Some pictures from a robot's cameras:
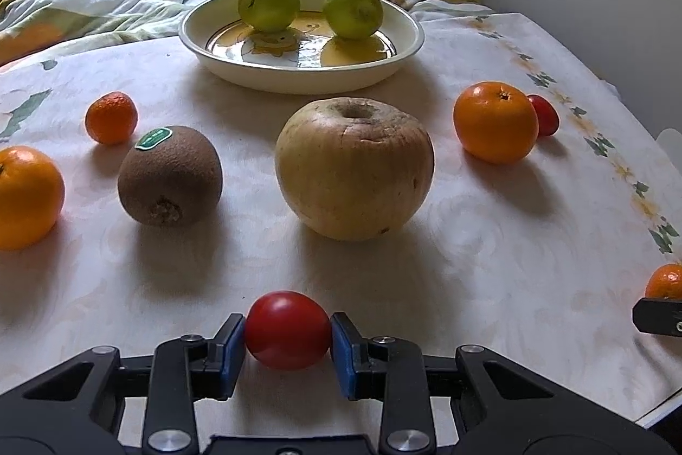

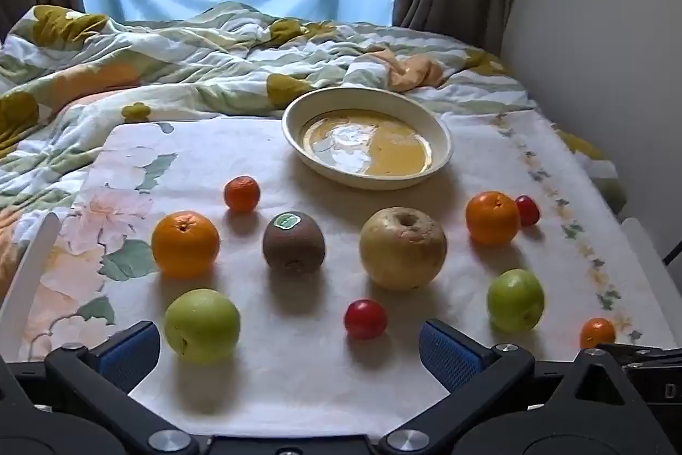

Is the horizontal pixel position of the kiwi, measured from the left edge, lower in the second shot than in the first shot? no
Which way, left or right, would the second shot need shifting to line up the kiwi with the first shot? left
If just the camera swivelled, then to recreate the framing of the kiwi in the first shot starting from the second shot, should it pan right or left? right
